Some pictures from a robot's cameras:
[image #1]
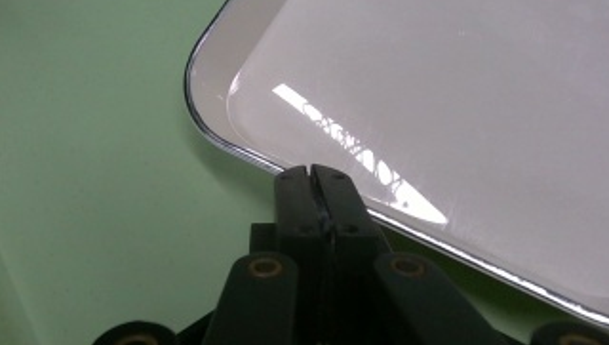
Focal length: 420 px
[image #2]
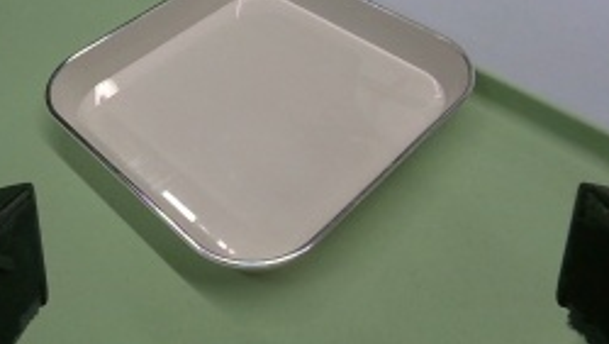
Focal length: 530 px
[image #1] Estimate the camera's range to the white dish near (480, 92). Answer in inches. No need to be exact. 5 in
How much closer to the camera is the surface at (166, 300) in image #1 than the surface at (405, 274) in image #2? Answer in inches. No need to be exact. 3 in
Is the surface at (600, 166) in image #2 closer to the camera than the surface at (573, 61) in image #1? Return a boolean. False
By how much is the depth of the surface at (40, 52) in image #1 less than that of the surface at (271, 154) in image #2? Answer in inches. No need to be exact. 2 in
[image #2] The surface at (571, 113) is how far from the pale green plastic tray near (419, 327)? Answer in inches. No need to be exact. 5 in
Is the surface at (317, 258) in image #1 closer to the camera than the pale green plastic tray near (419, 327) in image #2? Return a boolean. True
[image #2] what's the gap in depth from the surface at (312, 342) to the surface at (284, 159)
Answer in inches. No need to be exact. 2 in
